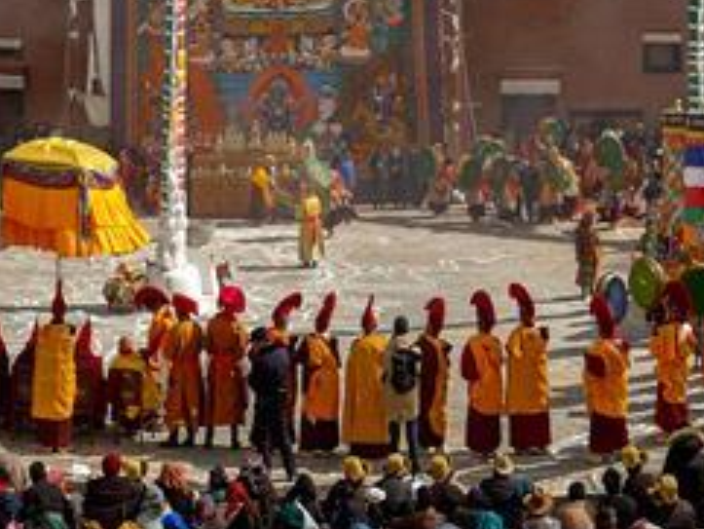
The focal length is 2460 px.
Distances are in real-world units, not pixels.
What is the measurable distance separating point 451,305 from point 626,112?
2023cm

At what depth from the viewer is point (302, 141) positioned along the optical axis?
3949 centimetres

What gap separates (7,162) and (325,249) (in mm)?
8905

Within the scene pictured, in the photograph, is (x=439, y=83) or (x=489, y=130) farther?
(x=489, y=130)

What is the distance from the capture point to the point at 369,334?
20598 mm

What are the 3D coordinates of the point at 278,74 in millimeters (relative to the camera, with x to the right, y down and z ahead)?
(-1224, -3210, 41859)

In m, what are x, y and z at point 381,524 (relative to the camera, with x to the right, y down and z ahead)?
(0.17, 1.58, 15.22)

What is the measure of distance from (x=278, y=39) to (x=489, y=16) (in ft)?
27.0

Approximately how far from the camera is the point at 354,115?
42.1m

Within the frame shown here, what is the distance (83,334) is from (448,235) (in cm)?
1528

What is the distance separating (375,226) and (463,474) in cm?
1652

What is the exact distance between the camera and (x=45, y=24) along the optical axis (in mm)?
48631

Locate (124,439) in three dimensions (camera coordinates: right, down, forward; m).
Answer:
(-2.01, 1.56, 21.86)

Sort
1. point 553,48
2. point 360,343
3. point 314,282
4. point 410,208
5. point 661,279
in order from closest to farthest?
point 360,343 → point 661,279 → point 314,282 → point 410,208 → point 553,48

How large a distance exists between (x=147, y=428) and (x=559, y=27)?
92.8 ft

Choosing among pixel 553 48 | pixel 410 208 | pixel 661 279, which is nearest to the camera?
pixel 661 279

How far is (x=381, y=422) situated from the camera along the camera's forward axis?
67.9 ft

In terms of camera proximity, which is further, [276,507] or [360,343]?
[360,343]

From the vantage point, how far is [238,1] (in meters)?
41.5

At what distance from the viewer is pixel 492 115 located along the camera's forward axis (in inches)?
1936

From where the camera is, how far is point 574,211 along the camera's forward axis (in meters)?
38.2

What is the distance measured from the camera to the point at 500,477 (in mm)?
15356

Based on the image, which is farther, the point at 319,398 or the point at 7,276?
the point at 7,276
